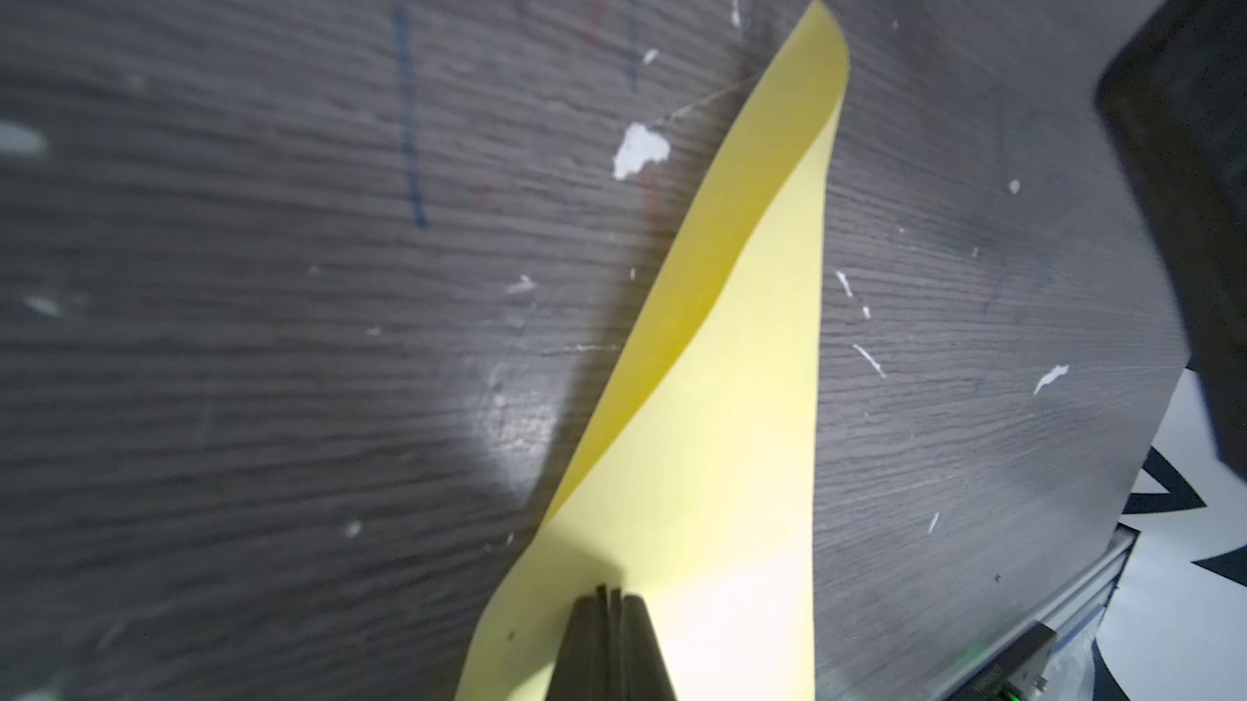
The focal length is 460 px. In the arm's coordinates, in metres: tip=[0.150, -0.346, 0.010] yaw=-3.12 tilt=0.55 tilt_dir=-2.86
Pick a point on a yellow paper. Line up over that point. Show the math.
Yellow paper: pixel (680, 510)
Going straight down, the gripper lands at: (591, 630)
Gap right in the picture: about 0.018 m
Gap up in the picture: about 0.025 m
Picture right, in the arm's axes = (cos(yaw), sin(yaw)) = (cos(-3.12), sin(-3.12)) = (-1.000, -0.022)
Picture up, in the arm's axes = (-sin(yaw), cos(yaw)) = (0.022, -1.000)
Move = gap right * picture right + gap up * picture up = 0.018 * (-1.000, -0.022) + 0.025 * (0.022, -1.000) = (-0.017, -0.025) m
New position = tip + move = (0.150, -0.346) + (-0.017, -0.025) = (0.133, -0.371) m
Length of the move = sqrt((-0.017)^2 + (-0.025)^2) = 0.030 m
Lined up already (within 0.02 m)? 0.030 >= 0.02, so no
